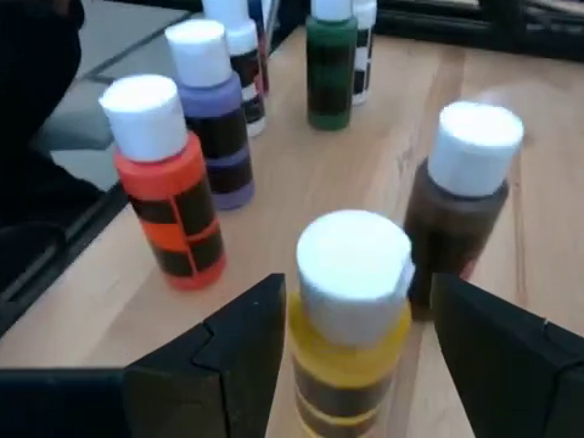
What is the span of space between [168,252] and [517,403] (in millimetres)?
148

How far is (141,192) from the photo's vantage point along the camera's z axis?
154 mm

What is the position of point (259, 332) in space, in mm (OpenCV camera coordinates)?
(-6, 22, 77)

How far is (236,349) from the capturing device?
65mm

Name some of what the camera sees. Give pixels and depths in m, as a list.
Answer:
- orange bottle [167, 194]: 0.154 m
- purple bottle [212, 122]: 0.194 m
- brown bottle [462, 208]: 0.128 m

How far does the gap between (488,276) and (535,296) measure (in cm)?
2.3

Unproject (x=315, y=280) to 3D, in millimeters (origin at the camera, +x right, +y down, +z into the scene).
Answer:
(5, 13, 83)

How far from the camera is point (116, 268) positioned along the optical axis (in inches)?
8.44

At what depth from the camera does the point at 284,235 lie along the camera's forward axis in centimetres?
22.4

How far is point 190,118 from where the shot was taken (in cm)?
19.4

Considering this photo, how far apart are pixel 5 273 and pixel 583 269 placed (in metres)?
0.290

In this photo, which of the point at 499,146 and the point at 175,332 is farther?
the point at 175,332

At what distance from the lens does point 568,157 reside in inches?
10.25

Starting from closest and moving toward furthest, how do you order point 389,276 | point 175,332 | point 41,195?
1. point 389,276
2. point 175,332
3. point 41,195

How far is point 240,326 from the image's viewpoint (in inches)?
2.87

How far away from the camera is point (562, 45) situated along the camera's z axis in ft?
1.162

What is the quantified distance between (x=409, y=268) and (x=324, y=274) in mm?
19

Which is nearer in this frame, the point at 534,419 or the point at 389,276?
the point at 534,419
